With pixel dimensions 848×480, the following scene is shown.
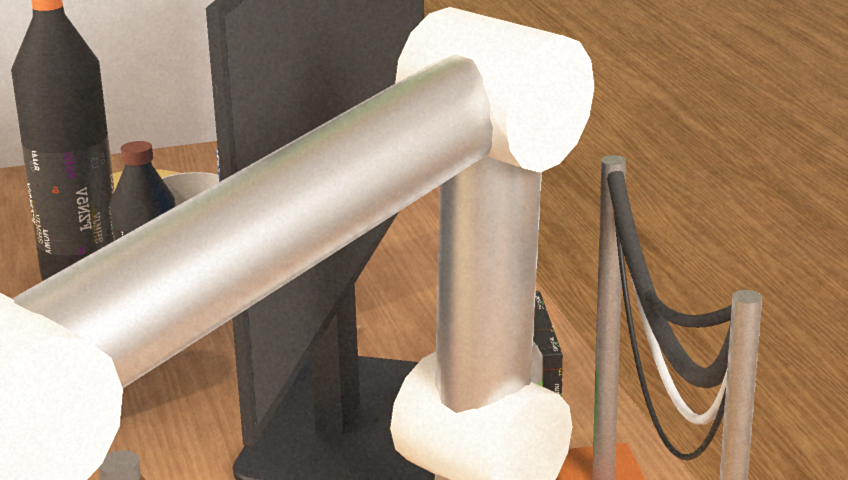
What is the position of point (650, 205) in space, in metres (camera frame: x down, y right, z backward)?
(-0.077, 0.503, -3.469)

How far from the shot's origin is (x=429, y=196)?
1842mm

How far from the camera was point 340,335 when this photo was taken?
1327 mm

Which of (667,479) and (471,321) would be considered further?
(667,479)

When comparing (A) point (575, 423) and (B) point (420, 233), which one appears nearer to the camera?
(A) point (575, 423)

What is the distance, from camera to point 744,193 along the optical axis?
138.43 inches

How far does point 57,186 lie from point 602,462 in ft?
2.161

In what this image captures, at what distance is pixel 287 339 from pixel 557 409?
0.681ft

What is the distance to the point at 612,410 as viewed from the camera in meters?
1.242

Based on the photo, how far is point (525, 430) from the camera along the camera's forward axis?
107.1 cm

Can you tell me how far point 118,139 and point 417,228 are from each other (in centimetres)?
45.2

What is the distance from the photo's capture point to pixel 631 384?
109.34 inches

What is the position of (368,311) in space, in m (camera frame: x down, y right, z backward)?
(0.073, -0.056, -1.586)

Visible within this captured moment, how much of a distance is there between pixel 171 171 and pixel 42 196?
0.294 metres

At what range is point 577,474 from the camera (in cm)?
128.8

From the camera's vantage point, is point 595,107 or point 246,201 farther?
point 595,107

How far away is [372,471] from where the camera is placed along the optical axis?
1308mm

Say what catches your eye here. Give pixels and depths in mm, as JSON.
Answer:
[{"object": "bottle", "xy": [63, 139], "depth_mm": 1573}]
